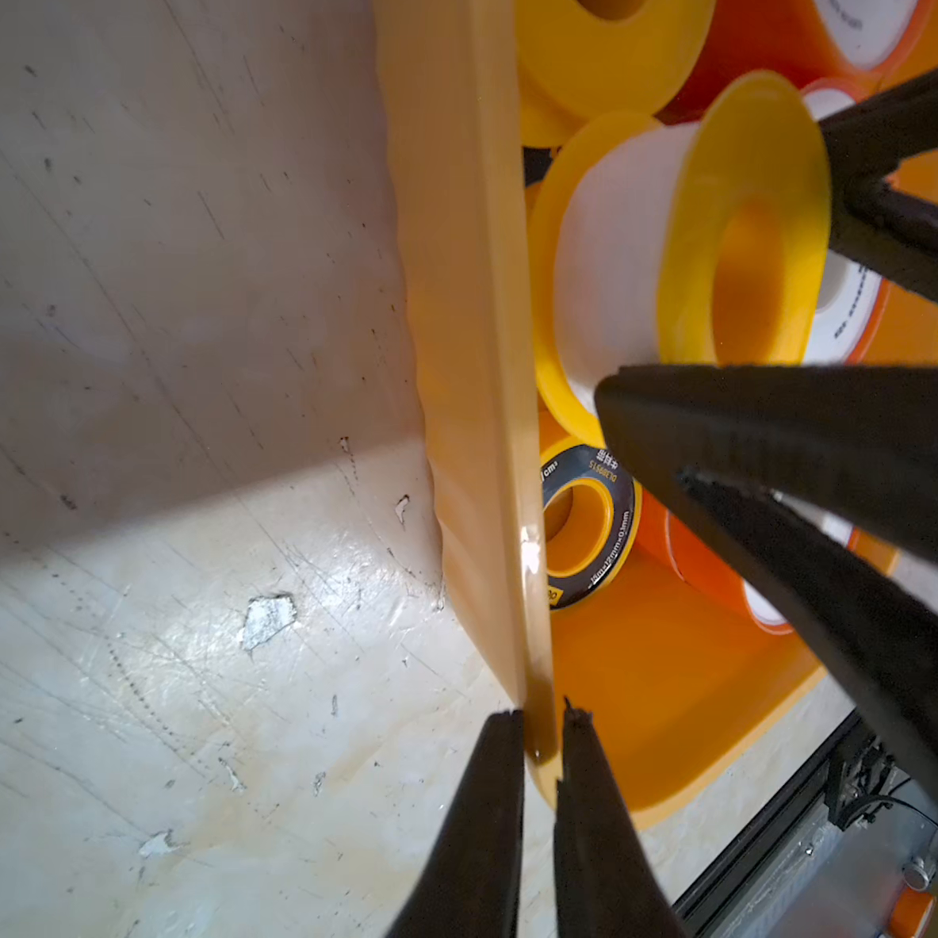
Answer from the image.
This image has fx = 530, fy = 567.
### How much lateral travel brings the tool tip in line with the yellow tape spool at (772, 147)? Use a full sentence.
The lateral move that lines the hand up with the yellow tape spool at (772, 147) is 1.4 in right.

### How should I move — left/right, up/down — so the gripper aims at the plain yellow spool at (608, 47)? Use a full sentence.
Aligning the claw with the plain yellow spool at (608, 47) in the gripper frame takes 0.5 in right and 4.1 in up.

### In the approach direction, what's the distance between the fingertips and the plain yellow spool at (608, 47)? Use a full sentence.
The approach-axis offset between the TCP and the plain yellow spool at (608, 47) is 1.9 in.

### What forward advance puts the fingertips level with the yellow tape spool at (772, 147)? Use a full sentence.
The yellow tape spool at (772, 147) lies ahead of the gripper tips, along the gripper axis, by 1.1 in.

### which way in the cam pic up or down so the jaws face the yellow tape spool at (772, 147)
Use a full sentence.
In the wrist camera image, pointing straight at the yellow tape spool at (772, 147) requires the gripper to move up.

